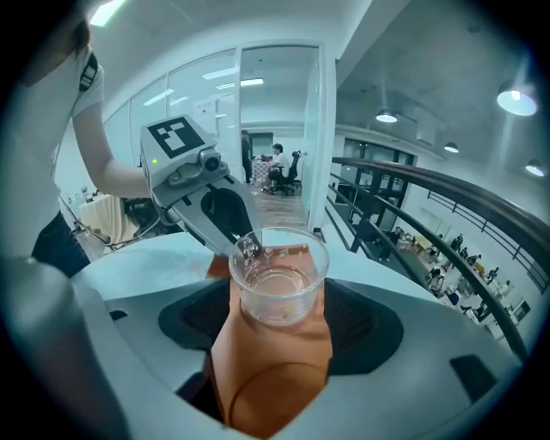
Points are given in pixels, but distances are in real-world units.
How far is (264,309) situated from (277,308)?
0.01m

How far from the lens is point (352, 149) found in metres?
4.01

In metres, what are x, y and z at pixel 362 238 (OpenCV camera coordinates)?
(0.666, 0.161, 0.880)

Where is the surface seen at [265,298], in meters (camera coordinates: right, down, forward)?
(-0.007, 0.055, 0.079)

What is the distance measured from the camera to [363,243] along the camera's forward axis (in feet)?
2.80

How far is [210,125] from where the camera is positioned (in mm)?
1263

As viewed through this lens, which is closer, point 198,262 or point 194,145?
point 194,145

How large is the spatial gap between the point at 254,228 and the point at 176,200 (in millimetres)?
93

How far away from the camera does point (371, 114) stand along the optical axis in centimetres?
268.6

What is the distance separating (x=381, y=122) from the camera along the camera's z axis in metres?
2.71

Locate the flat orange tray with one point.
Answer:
(276, 369)

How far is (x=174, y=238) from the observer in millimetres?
315

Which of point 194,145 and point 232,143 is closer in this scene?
point 194,145

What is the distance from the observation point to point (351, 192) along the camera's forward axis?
15.169ft

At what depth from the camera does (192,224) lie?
0.393 ft

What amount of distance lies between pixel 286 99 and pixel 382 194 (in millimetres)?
4894

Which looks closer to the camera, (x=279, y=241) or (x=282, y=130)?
(x=279, y=241)

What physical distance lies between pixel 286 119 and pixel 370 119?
255.8 centimetres
